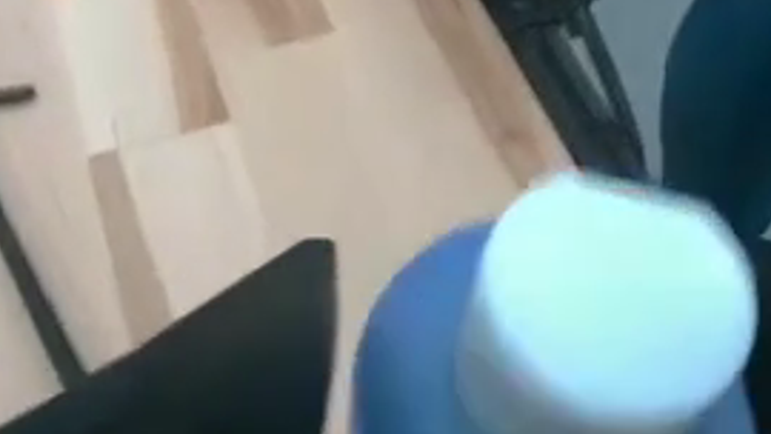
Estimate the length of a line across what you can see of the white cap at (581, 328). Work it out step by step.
Physical size ≈ 2.6 cm
Edges: (476, 299), (737, 372)
Size in pixels = sqrt((737 - 476)^2 + (372 - 299)^2) = 271 px
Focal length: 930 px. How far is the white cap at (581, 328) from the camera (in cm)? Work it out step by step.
Depth = focal length * physical size / size in pixels = 930 * 2.6 / 271 = 8.9 cm
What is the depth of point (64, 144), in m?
0.282
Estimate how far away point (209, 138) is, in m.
0.290
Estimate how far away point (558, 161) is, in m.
0.303
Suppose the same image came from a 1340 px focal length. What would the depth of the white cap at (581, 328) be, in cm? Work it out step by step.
Depth = focal length * physical size / size in pixels = 1340 * 2.6 / 271 = 12.9 cm
